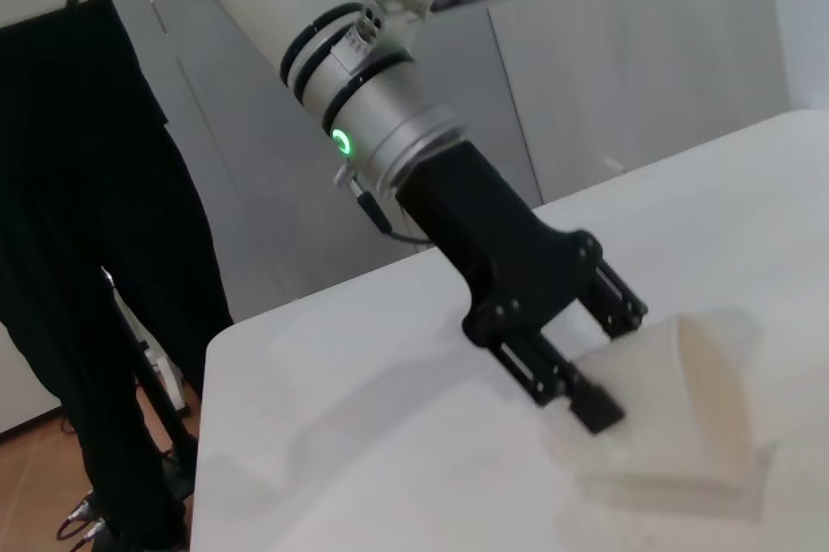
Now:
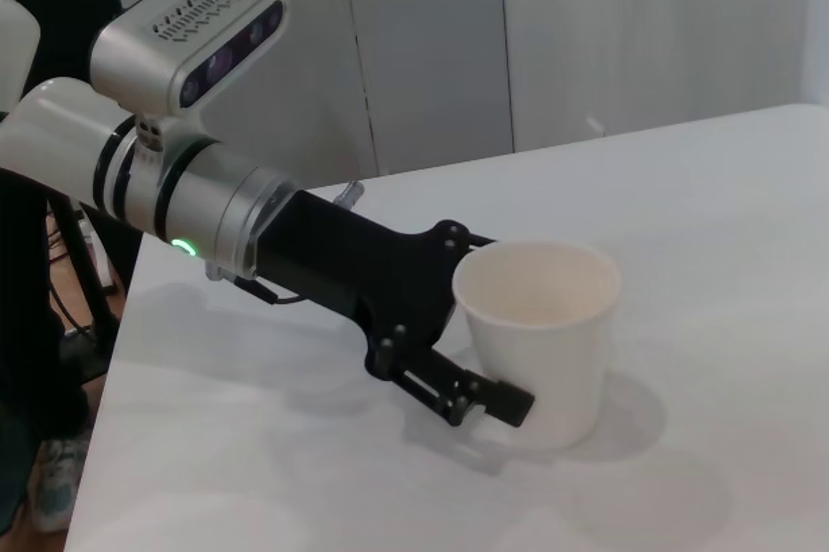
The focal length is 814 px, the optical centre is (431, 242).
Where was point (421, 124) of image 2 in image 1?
hidden
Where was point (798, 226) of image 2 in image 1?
[810, 227]
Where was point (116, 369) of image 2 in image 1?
[201, 477]
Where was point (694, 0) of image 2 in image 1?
[680, 32]
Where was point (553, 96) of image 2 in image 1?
[568, 145]
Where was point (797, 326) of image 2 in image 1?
[821, 321]
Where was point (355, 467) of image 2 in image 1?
[429, 527]
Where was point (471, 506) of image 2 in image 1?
[541, 544]
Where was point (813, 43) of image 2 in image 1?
[793, 53]
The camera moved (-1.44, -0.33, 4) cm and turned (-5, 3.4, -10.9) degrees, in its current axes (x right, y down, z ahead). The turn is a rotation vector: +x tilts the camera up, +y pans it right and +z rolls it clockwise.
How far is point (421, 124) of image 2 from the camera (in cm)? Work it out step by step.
Match in image 1: hidden, so can't triangulate
Depth by eye ≈ 178.9 cm
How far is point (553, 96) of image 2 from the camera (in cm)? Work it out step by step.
Match in image 1: (568, 145)
Lens distortion: small
With the camera's turn undone = (568, 145) rotated by (5, -3.4, 10.9) degrees = (543, 97)
Shift in x = 543 - 553 = -10 px
Pixels from centre = 543 - 431 = 112 px
Depth = (focal length · move right - pixels from centre · move ahead) / shift = (814 · (-1.44) - 112 · 4) / (-10) = (-1172.16 - 448) / (-10) = -1620.16 / (-10) = 162.0 cm
